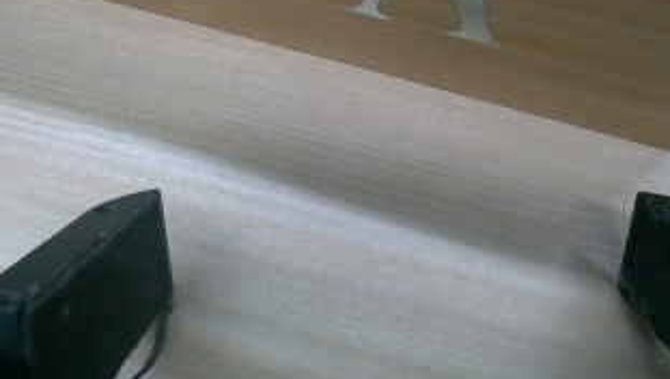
Q1. Tell me which of the spot at pixel <87, 237> and the spot at pixel <343, 164> is more distant from the lens.
A1. spot at pixel <343, 164>

Q2. Tell me which of the spot at pixel <203, 373> and the spot at pixel <210, 102> is more distant from the lens.
A2. spot at pixel <210, 102>

Q3. What is the depth value of the spot at pixel <322, 302> (mm)? No need to be exact. Digits only.
A3. 97

Q4. Along the viewing direction, how far away is the spot at pixel <457, 209> (mm)? No need to be exact. Digits only.
A4. 105

